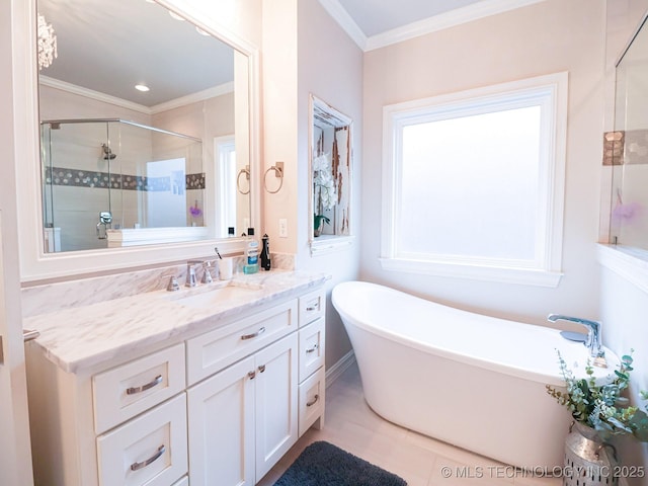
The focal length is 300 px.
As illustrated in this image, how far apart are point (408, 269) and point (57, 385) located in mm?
2275

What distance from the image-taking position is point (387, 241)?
263cm

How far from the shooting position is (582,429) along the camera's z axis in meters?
1.29

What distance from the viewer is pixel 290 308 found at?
1500 millimetres

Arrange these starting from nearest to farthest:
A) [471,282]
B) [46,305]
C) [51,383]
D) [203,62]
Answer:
[51,383] < [46,305] < [203,62] < [471,282]

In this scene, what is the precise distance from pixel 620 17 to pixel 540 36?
39cm

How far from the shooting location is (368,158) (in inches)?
105

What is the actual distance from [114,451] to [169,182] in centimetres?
116

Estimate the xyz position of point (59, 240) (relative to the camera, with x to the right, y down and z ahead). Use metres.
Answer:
(-1.00, -0.01, 1.12)

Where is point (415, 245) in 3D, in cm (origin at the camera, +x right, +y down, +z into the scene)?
(81, 2, 262)

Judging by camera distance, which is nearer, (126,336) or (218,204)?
(126,336)

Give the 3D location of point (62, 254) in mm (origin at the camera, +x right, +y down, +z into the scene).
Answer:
(-987, 44, 1121)

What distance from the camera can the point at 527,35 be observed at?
2.03 m

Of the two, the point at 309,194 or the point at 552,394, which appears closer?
the point at 552,394

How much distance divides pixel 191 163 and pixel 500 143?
219cm

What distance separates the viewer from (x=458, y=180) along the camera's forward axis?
96.0 inches

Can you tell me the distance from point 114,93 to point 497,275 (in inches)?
100

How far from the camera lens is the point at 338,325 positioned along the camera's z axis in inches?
97.0

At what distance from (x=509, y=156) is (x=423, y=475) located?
7.08 feet

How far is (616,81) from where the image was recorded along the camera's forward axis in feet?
5.80

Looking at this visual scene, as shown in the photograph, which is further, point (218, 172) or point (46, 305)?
point (218, 172)

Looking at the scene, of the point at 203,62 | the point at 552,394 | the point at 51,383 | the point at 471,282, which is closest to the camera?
the point at 51,383

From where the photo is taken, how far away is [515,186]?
2.22 m
